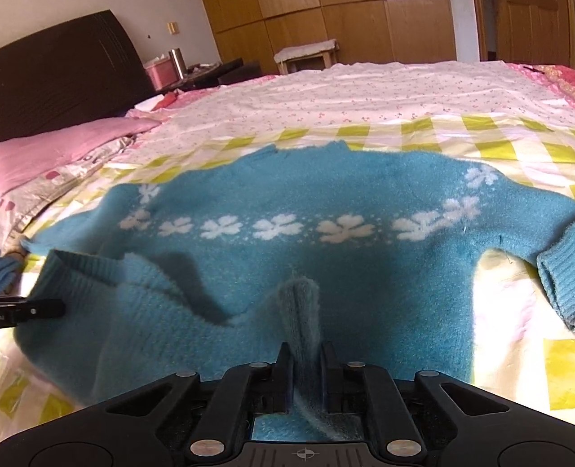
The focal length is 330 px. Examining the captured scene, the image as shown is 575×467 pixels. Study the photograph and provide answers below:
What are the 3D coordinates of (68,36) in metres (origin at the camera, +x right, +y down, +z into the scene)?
(-0.979, -0.913, 1.068)

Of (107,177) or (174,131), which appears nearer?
(107,177)

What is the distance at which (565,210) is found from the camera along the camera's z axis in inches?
10.16

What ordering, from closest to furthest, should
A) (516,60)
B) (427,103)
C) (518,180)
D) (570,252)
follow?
(570,252) < (518,180) < (427,103) < (516,60)

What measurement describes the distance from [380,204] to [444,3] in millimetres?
2142

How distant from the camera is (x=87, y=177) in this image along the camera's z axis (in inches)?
32.52

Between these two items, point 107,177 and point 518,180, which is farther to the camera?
point 107,177

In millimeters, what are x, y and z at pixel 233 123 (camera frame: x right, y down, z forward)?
(-135, -276, 803)

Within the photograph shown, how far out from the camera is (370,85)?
0.812m

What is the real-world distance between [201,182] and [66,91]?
1.143 meters

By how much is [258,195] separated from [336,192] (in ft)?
0.325

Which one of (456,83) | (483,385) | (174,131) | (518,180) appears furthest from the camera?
(174,131)

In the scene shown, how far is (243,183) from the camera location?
45.6 cm

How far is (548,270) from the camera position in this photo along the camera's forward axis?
0.197 metres

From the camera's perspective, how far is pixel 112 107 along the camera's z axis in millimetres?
1319

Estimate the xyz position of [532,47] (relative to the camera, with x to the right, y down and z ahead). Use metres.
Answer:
(1.854, -1.538, 1.802)

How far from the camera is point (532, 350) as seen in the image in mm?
176

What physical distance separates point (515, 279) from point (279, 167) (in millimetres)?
329

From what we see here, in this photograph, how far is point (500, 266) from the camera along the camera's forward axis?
0.788 feet

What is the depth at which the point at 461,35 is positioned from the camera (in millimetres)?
1979

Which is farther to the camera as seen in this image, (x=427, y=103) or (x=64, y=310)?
(x=427, y=103)

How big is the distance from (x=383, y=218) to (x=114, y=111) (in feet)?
4.795

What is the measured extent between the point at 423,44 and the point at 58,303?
7.663 ft
